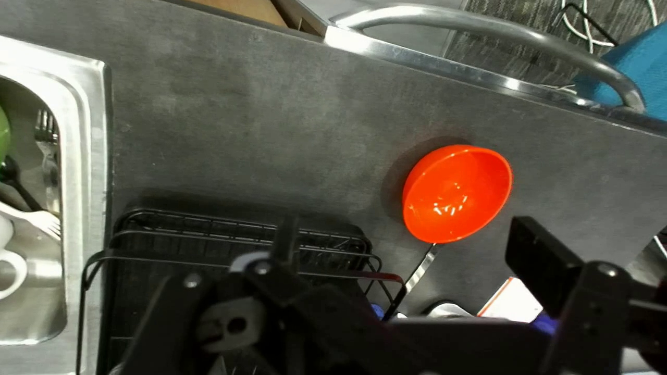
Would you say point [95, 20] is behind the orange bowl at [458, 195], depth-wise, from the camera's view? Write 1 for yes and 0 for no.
0
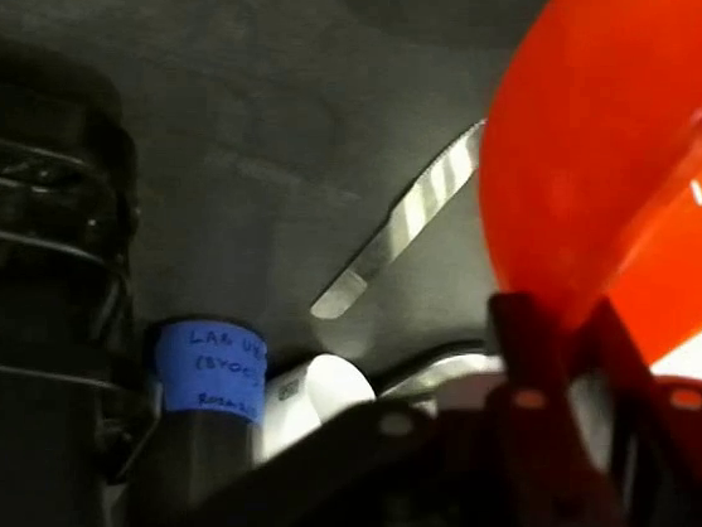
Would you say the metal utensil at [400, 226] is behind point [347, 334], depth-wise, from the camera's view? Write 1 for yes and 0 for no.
0
